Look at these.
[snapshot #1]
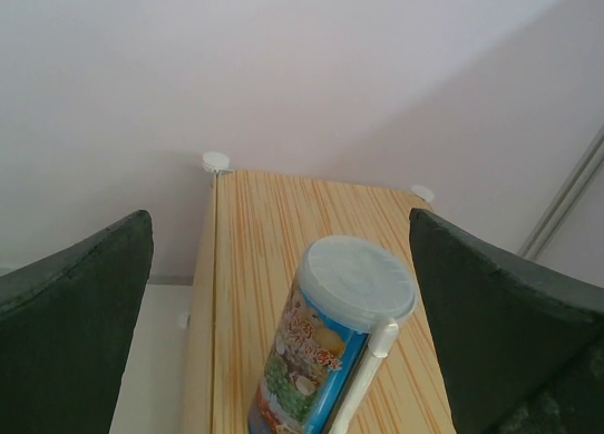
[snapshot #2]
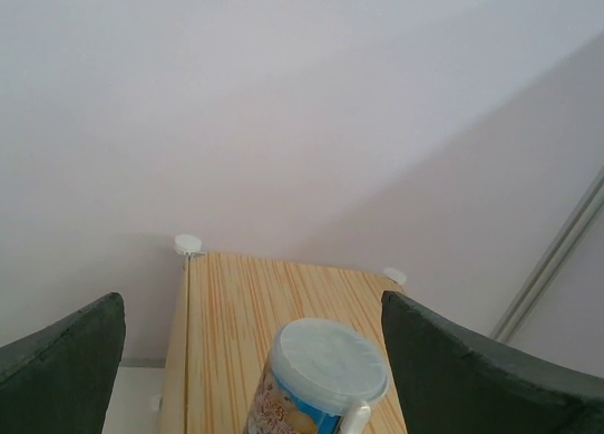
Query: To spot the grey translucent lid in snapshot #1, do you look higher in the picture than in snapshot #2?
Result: yes
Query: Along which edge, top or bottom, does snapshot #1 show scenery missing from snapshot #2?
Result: bottom
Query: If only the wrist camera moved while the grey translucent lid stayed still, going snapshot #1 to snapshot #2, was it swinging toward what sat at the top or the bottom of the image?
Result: the top
